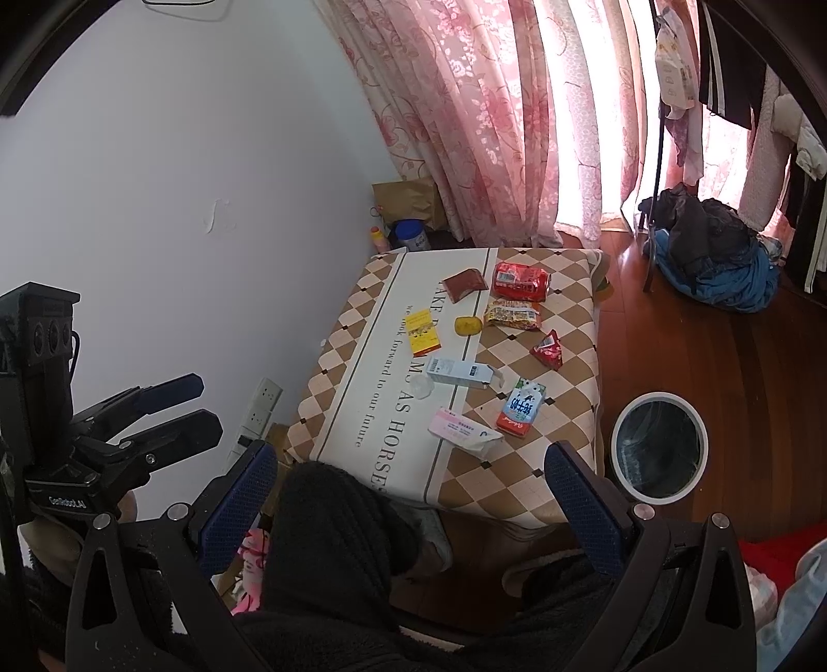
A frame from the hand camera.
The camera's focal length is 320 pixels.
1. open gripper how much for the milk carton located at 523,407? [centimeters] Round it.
5 cm
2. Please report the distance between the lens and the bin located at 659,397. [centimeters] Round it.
54 cm
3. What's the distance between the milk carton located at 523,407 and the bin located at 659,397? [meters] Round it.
0.38 m
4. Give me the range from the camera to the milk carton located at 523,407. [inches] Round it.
19 in
